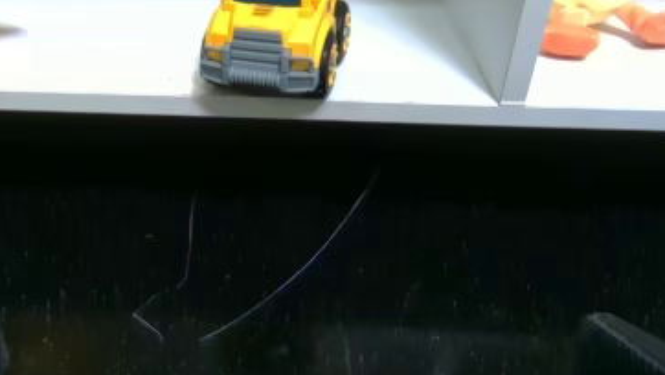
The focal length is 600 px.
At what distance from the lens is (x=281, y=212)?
0.379 metres

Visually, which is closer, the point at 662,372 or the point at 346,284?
the point at 662,372

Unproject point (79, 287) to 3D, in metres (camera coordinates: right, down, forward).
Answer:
(-0.137, 0.055, 0.310)

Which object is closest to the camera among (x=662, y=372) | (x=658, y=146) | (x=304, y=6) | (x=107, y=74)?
(x=662, y=372)

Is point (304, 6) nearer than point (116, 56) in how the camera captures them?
Yes

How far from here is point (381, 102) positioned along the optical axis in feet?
0.978

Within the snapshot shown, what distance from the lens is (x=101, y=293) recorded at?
0.309 meters

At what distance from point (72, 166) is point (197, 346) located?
7.49 inches

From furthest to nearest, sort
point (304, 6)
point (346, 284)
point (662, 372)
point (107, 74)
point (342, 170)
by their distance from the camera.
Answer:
point (342, 170) > point (346, 284) > point (107, 74) > point (304, 6) > point (662, 372)

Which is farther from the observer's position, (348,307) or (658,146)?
(658,146)

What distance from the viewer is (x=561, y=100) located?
0.311 metres

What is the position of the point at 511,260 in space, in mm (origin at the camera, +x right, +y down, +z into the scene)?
(101, 41, 361)

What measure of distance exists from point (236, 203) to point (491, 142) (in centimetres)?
20.6

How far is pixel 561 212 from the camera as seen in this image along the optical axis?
40.3 centimetres

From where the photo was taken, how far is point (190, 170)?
16.17 inches

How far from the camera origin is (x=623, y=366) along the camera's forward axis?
90 millimetres

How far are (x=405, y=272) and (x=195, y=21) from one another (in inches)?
7.92

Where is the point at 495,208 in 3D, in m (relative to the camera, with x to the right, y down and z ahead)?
(0.103, 0.013, 0.402)

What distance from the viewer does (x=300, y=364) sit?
28.5cm

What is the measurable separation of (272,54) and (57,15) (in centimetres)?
19.7

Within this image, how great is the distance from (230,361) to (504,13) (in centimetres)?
21.4

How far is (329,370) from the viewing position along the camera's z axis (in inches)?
11.19

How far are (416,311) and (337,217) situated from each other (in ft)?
0.281
